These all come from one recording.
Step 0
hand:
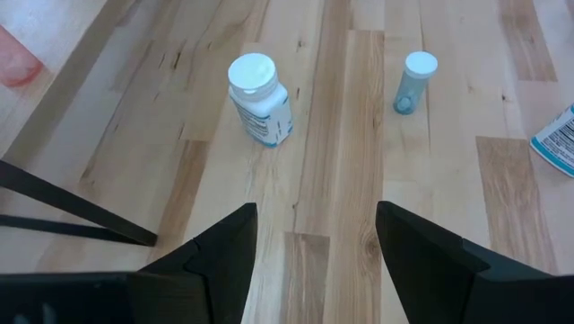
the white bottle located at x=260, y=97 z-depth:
235 millimetres
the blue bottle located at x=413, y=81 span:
64 millimetres
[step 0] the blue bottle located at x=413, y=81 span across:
23 millimetres
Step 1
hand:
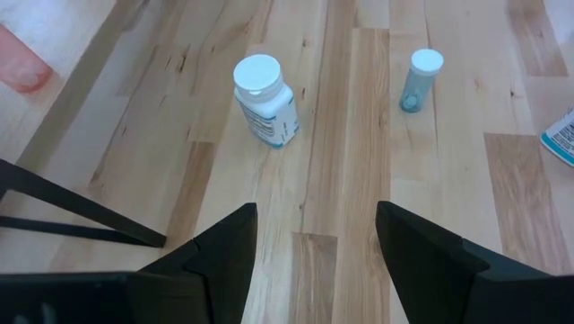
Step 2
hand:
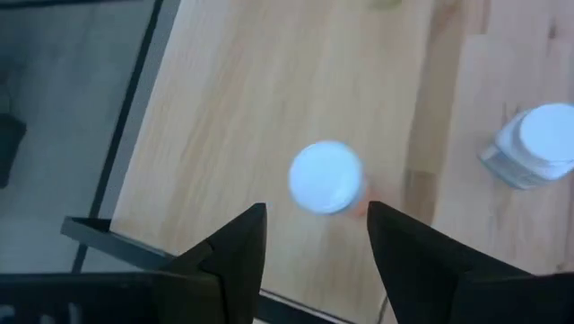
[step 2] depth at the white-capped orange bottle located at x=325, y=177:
103 millimetres
